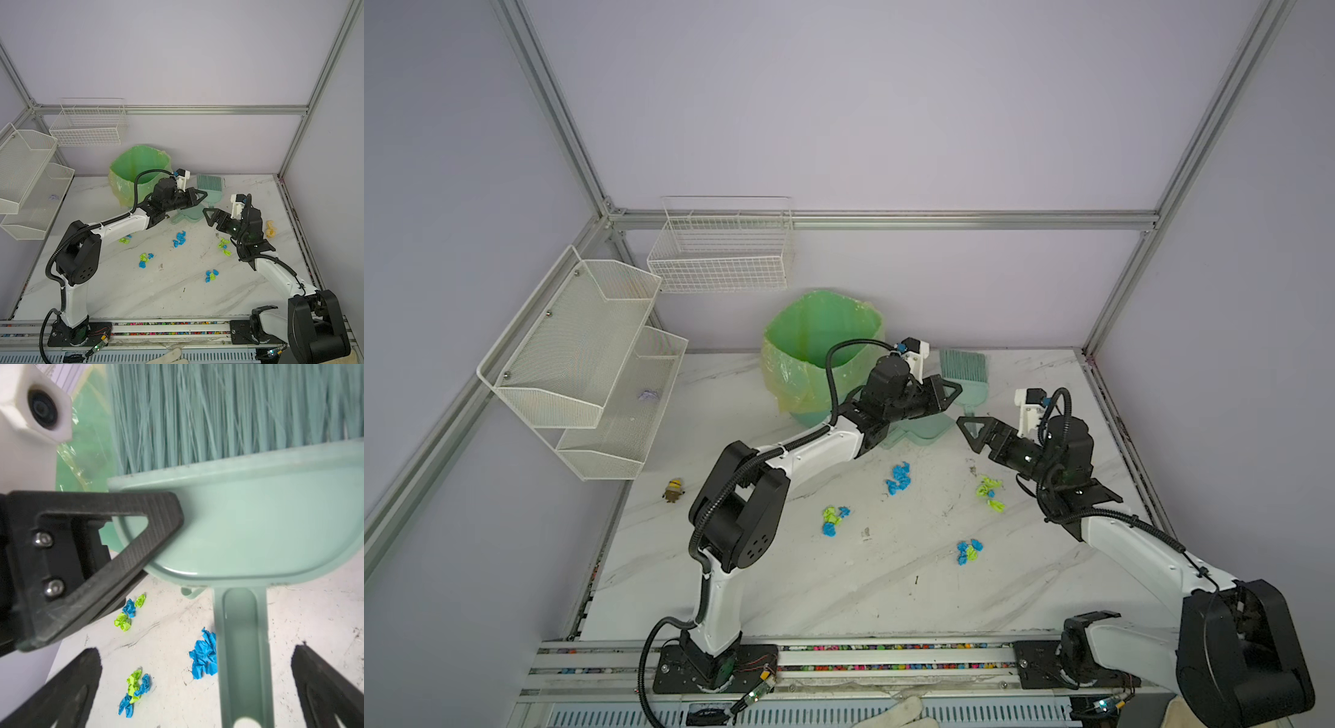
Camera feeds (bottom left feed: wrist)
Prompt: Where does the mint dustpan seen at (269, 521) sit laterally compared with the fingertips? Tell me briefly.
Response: Roughly 3.3cm to the right.

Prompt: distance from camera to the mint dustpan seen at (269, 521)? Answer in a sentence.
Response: Its depth is about 8.6cm.

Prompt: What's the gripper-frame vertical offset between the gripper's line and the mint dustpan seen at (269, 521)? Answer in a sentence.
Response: That's 5.5cm up, gripper frame.

